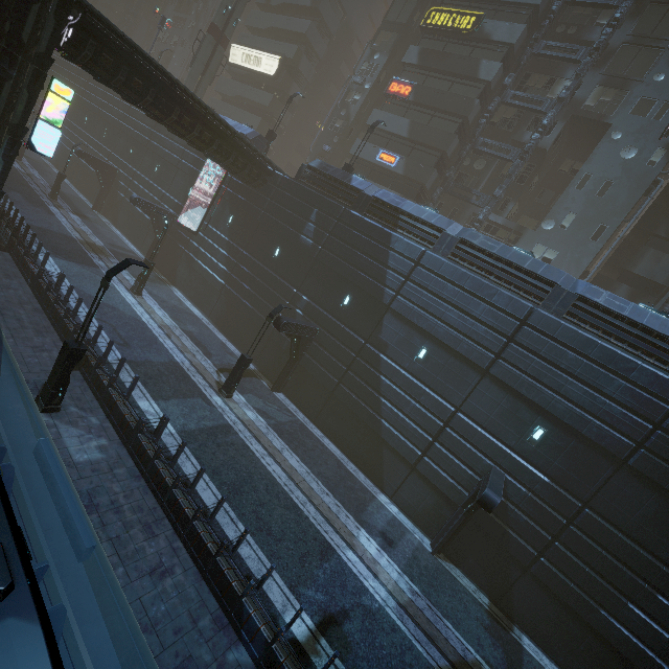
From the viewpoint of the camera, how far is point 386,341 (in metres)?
18.6

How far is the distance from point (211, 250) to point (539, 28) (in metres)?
30.9

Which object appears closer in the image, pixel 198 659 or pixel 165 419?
pixel 198 659

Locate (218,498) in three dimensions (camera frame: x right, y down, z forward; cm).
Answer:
(-399, 565, 1156)

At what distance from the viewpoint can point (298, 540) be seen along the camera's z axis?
11852mm

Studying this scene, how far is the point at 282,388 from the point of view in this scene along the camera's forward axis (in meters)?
21.1

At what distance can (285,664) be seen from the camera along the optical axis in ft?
25.0

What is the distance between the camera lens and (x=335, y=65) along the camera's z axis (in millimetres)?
44625

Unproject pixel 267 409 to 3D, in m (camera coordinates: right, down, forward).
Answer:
(-3.77, 4.18, 18.69)

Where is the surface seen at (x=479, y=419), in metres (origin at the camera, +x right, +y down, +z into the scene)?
(6.89, 4.06, 15.93)

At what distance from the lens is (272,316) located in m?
16.5

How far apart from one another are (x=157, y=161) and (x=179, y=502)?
32.5 metres

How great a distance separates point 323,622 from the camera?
9750mm

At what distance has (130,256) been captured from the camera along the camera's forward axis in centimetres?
2830

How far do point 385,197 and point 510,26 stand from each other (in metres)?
20.3

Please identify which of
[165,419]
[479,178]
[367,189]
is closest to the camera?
[165,419]

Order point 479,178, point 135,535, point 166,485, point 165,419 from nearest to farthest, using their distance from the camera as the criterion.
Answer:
point 135,535, point 166,485, point 165,419, point 479,178

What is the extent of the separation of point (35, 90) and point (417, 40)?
34403mm

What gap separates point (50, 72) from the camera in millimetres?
45625

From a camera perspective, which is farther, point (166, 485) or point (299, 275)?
point (299, 275)

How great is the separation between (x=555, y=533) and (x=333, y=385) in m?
12.1

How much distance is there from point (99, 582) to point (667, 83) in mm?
40527

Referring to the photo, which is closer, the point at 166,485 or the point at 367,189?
the point at 166,485
